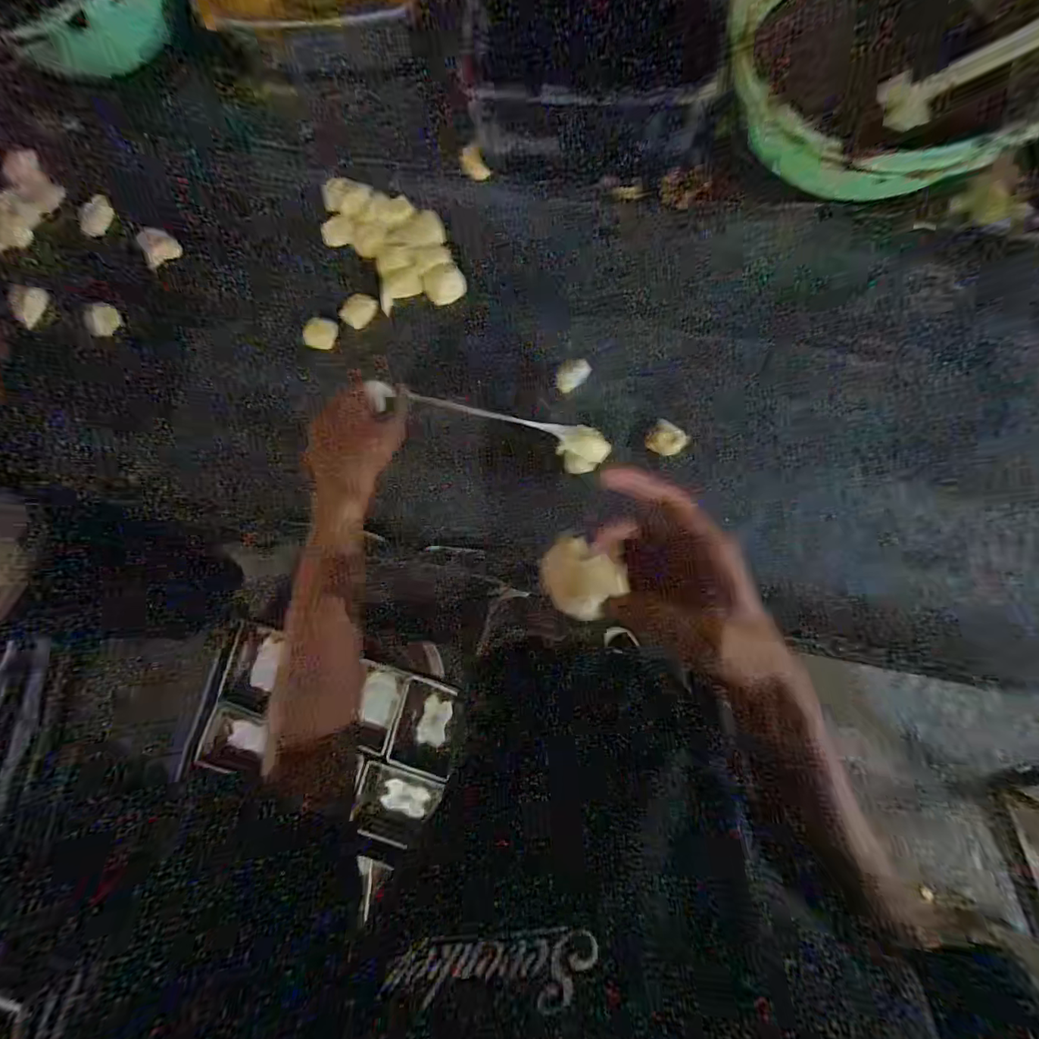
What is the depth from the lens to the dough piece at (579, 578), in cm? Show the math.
Edges: (551, 545), (627, 593)
Real size across the line of sight ~ 5.5 cm
Apparent size = sqrt((627 - 551)**2 + (593 - 545)**2) = 90 px
Focal length ~ 490 px
Depth = focal length * real size / apparent size = 490 * 5.5 / 90 = 29.9 cm
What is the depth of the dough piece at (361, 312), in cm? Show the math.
Edges: (369, 295), (349, 326)
Real size across the line of sight ~ 4.9 cm
Apparent size = sqrt((369 - 349)**2 + (326 - 295)**2) = 37 px
Depth = focal length * real size / apparent size = 490 * 4.9 / 37 = 64.9 cm
